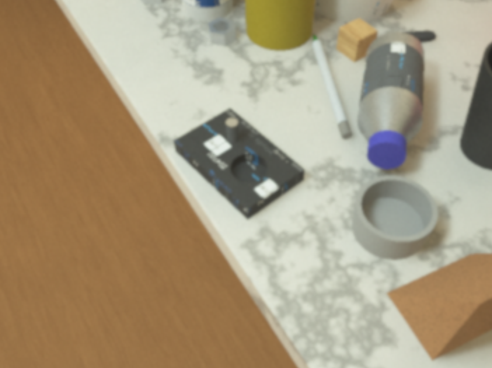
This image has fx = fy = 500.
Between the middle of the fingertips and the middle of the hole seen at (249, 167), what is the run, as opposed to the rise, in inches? 9 inches.
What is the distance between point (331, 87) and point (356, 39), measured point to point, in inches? 2 inches.
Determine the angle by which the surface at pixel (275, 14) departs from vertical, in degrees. 0 deg.
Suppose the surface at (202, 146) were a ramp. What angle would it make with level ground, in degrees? 0 deg.
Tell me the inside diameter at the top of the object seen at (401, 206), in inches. 2 inches.
